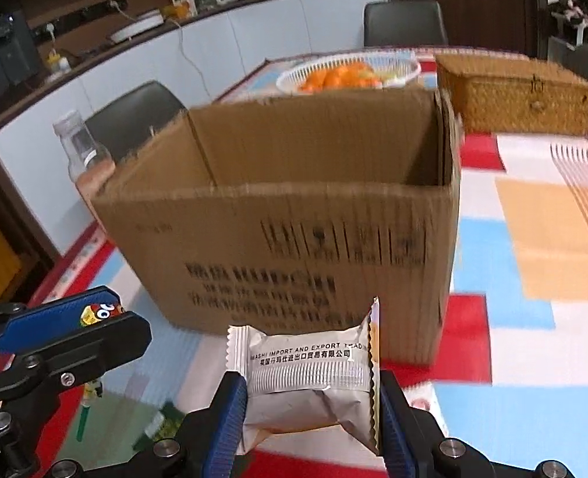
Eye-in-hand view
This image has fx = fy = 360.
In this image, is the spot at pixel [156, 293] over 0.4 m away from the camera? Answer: no
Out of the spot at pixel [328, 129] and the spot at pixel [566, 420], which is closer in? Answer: the spot at pixel [566, 420]
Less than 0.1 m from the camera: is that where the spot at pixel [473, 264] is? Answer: no
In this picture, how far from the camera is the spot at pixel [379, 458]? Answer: approximately 0.194 m
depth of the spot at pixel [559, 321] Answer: approximately 0.230 m
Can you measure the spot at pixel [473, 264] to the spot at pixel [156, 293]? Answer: approximately 0.278 m
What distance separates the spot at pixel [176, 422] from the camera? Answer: approximately 0.233 m
